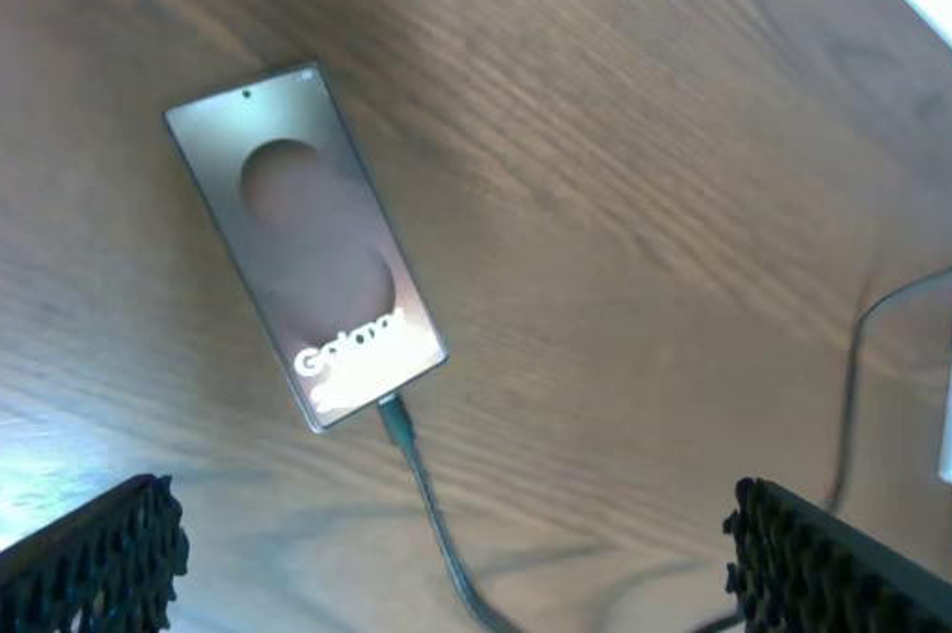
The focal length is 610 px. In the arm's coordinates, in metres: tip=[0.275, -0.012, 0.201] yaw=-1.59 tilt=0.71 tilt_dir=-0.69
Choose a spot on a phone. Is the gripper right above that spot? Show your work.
Phone: pixel (265, 142)
Where the gripper would land: (251, 399)
Gap right in the image ≈ 0.000 m
Gap up in the image ≈ 0.119 m
Image right, in the arm's axes = (cos(yaw), sin(yaw)) = (cos(-1.59), sin(-1.59)) = (-0.019, -1.000)
Image up, in the arm's axes = (-sin(yaw), cos(yaw)) = (1.000, -0.019)
Move = gap right × image right + gap up × image up = 0.000 × (-0.019, -1.000) + 0.119 × (1.000, -0.019) = (0.119, -0.002) m
Goal = tip + move = (0.275, -0.012) + (0.119, -0.002) = (0.394, -0.014) m
Distance to move = √(0.119² + (-0.002)²) = 0.119 m
Lined up (within 0.02 m)? 0.119 ≥ 0.02, so no
